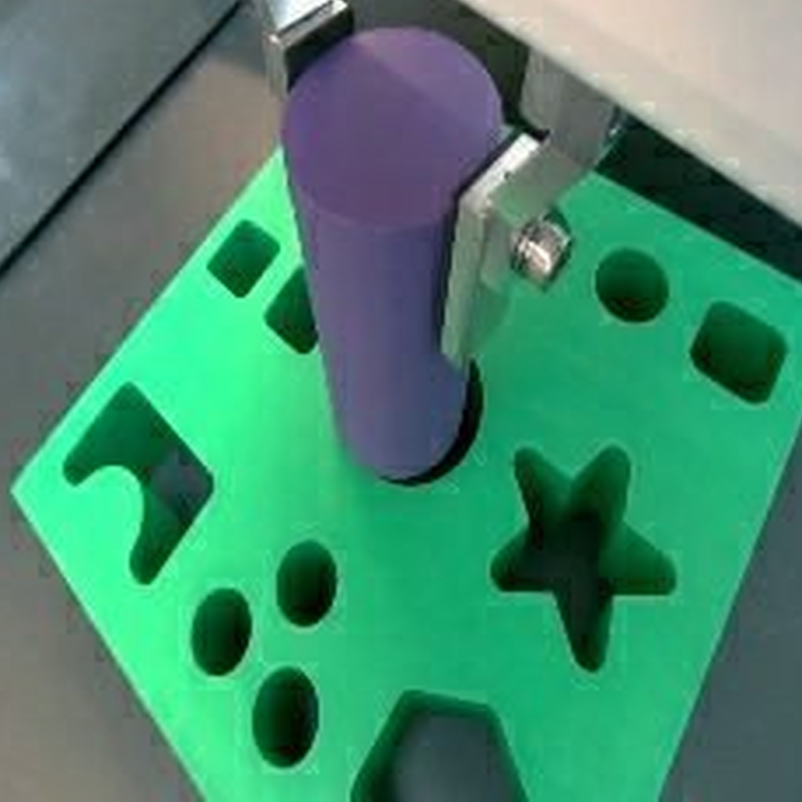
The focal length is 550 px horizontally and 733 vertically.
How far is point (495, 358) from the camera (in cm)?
20.9
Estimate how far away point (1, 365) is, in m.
0.318
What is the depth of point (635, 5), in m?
0.067
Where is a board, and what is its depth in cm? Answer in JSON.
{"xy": [716, 572], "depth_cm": 16.8}
